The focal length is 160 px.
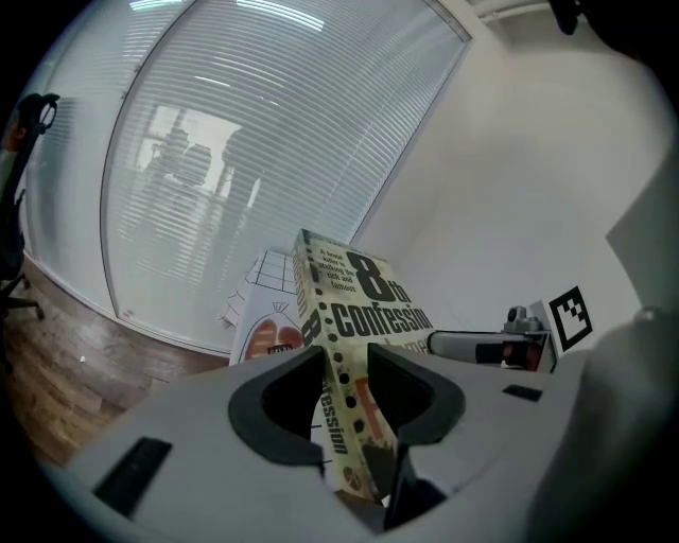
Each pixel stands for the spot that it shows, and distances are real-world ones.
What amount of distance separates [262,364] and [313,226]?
0.538m

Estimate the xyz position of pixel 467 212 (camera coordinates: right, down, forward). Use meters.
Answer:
(0.523, -0.238, 0.544)

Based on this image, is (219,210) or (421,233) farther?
(421,233)

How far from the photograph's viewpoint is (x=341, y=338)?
0.115m

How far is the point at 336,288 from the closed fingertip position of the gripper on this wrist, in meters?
0.048

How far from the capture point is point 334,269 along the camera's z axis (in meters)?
0.149

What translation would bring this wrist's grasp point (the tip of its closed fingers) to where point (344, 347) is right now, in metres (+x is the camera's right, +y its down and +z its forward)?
(-0.006, 0.004, 0.001)

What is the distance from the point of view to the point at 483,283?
440mm

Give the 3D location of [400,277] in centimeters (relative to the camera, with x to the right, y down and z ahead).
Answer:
(28.7, 3.6, 74.7)

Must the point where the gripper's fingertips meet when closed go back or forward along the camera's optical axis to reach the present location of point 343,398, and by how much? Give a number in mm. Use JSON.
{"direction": "back", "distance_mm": 33}

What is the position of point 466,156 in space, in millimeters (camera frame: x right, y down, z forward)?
(621, -565, 573)

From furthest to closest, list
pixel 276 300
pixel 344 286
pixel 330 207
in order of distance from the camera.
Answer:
pixel 330 207, pixel 276 300, pixel 344 286

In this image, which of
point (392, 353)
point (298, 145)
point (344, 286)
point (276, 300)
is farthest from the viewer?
point (298, 145)

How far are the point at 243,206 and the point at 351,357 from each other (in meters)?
0.551

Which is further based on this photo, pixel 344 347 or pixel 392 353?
pixel 344 347

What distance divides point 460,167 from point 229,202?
100.1 cm

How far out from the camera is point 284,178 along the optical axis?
1.511 ft

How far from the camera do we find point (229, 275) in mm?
546

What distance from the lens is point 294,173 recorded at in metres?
0.461

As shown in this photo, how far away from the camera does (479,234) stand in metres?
0.490

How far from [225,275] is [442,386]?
692mm

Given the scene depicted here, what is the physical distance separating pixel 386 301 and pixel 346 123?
1.904ft

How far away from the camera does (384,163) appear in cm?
52.5

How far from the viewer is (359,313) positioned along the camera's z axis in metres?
0.129

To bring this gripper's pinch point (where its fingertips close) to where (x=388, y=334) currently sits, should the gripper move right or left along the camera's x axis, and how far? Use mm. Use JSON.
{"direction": "right", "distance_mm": 33}

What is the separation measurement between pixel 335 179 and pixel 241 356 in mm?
557
